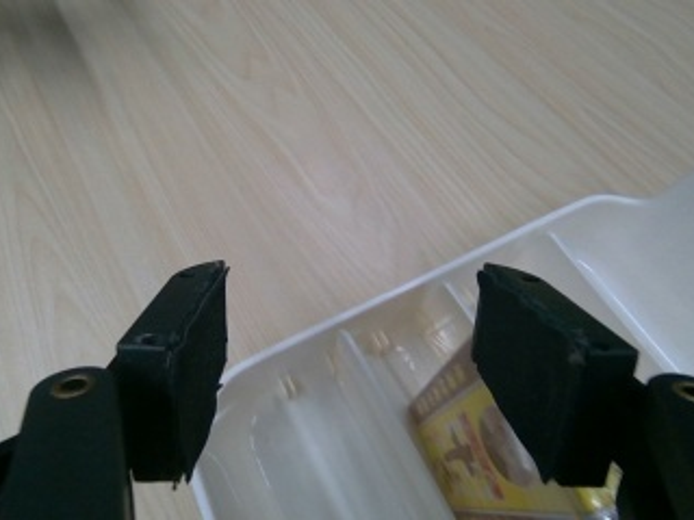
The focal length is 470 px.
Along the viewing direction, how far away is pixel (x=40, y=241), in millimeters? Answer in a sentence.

From where the picture was taken, pixel (x=40, y=241) is about 260 millimeters away.

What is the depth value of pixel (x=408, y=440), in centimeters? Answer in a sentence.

Seen from the camera, pixel (x=408, y=440) lies at a depth of 22.4 centimeters.

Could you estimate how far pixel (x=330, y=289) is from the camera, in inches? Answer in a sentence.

The depth of pixel (x=330, y=289) is 10.2 inches.

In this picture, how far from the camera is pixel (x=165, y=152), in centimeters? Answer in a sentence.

Measured from the camera, pixel (x=165, y=152) is 29.5 centimeters away.

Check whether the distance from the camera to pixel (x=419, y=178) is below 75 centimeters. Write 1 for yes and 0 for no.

1

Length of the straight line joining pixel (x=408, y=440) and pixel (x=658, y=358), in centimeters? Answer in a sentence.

The distance separating pixel (x=408, y=440) and pixel (x=658, y=358) is roughly 13.7 centimeters.

